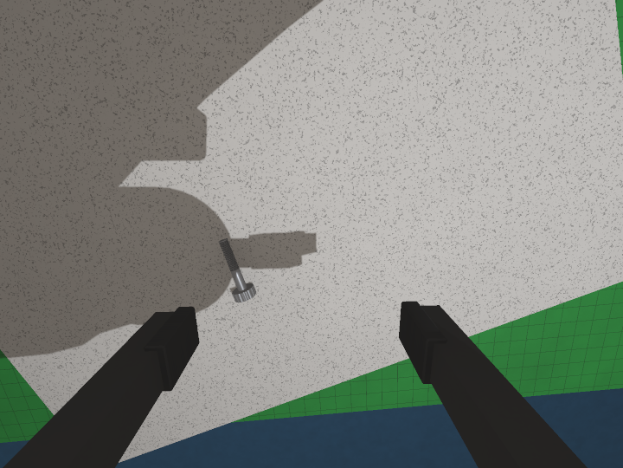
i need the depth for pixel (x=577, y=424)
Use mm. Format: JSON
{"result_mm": 1482}

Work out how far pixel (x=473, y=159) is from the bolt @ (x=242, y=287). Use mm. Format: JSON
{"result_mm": 218}

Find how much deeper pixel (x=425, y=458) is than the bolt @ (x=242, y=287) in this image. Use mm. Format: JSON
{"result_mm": 1270}

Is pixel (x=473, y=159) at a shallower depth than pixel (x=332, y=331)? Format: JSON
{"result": true}

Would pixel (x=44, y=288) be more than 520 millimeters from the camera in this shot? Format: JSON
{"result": false}

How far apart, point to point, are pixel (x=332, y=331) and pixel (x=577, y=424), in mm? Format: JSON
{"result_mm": 2061}

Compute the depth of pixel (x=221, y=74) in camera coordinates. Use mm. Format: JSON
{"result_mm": 207}

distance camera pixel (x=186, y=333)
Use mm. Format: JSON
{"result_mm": 100}

